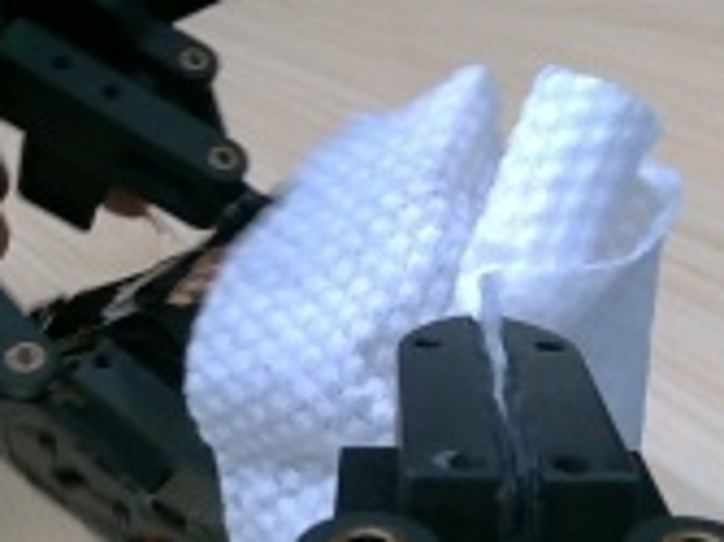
[request] Is the camera more than 9 centimetres away from the white embossed wet wipe at (422, 297)?
[reply] yes
[request] Is the spot at pixel (526, 431) or is the spot at pixel (518, 10) the farther one from the camera?
[reply] the spot at pixel (518, 10)
[request] Does the camera see the spot at pixel (296, 114) from a shorter distance than the spot at pixel (67, 75)?
[reply] no
[request] Given 3 centimetres, is the spot at pixel (570, 461) nearer the camera than that?
[reply] no
